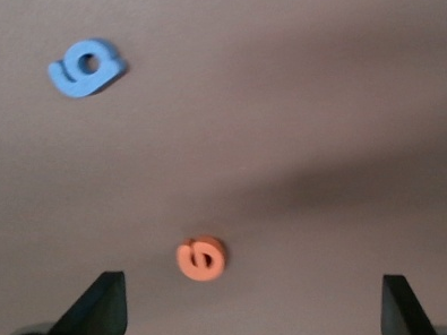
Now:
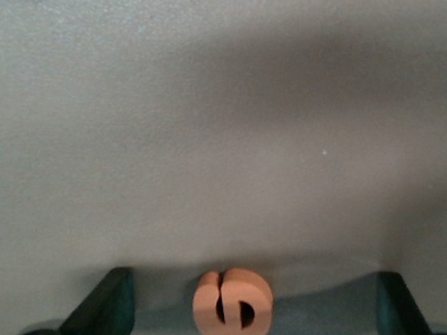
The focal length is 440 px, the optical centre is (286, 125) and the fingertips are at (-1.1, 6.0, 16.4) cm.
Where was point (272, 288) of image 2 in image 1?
[223, 243]
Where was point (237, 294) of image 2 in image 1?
[201, 249]
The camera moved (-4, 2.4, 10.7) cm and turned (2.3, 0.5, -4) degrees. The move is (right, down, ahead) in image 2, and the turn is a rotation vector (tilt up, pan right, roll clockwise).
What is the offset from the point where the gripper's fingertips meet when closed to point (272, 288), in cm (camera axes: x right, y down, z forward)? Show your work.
Match in image 1: (223, 243)
Lens distortion: small
Corrected for the turn = (223, 243) rotated by (-2.3, -0.5, 4) degrees = (210, 257)
Shift in x = 210 − 272 = -62 px
Pixels from centre = 210 − 286 = -76 px
Depth = (focal length × move right − pixels from centre × move ahead) / shift = (440 × (-4) − (-76) × 10.7) / (-62) = (-1760 − (-813.2)) / (-62) = -946.8 / (-62) = 15.3 cm
Right of the camera = (x − centre x) × depth / focal length = (272 − 286) × 15.3 / 440 = -0.5 cm
Down from the camera = (y − centre y) × depth / focal length = (288 − 125) × 15.3 / 440 = 5.7 cm
From the fingertips = (right, down, depth) − fingertips = (-0.5, 5.7, 15.3) − (-1.1, 6.0, 16.4) = (0.6, -0.3, -1.1) cm
Would the fingertips close on that exact spot? yes
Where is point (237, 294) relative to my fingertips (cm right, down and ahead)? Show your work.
Match in image 1: (201, 249)
Lens distortion: small
Corrected for the turn = (201, 249) rotated by (-2.3, -0.5, 4) degrees = (187, 262)
Shift in x = 187 − 237 = -50 px
Pixels from centre = 187 − 286 = -99 px
Depth = (focal length × move right − pixels from centre × move ahead) / shift = (440 × (-4) − (-99) × 10.7) / (-50) = (-1760 − (-1059.3)) / (-50) = -700.7 / (-50) = 14.0 cm
Right of the camera = (x − centre x) × depth / focal length = (237 − 286) × 14.0 / 440 = -1.6 cm
Down from the camera = (y − centre y) × depth / focal length = (294 − 125) × 14.0 / 440 = 5.4 cm
From the fingertips = (right, down, depth) − fingertips = (-1.6, 5.4, 14.0) − (-1.1, 6.0, 16.4) = (-0.5, -0.6, -2.4) cm
Would the fingertips close on that exact spot? yes
